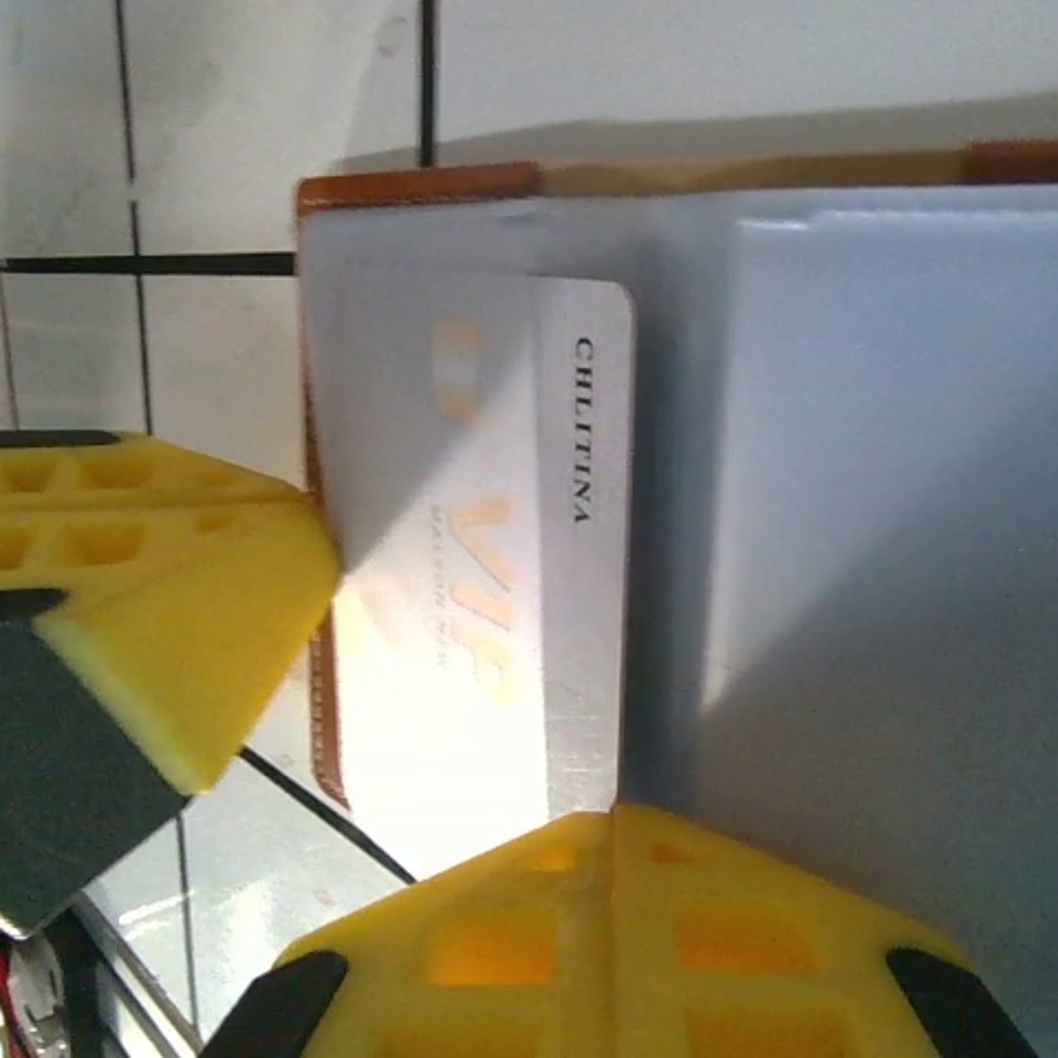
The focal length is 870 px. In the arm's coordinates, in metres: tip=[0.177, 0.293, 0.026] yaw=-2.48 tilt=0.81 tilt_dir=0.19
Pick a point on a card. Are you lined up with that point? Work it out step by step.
Card: at (525, 552)
Spot straight below the gripper: (678, 821)
Offset right in the picture ≈ -0.018 m
Offset up in the picture ≈ 0.031 m
Picture right, in the arm's axes = (cos(yaw), sin(yaw)) = (cos(-2.48), sin(-2.48)) = (-0.789, -0.614)
Picture up, in the arm's axes = (-sin(yaw), cos(yaw)) = (0.614, -0.789)
Move = offset right × picture right + offset up × picture up = -0.018 × (-0.789, -0.614) + 0.031 × (0.614, -0.789) = (0.033, -0.013) m
New position = tip + move = (0.177, 0.293) + (0.033, -0.013) = (0.210, 0.280) m
Distance to move = √(0.033² + (-0.013)²) = 0.035 m
Lined up (within 0.02 m)? 0.035 ≥ 0.02, so no
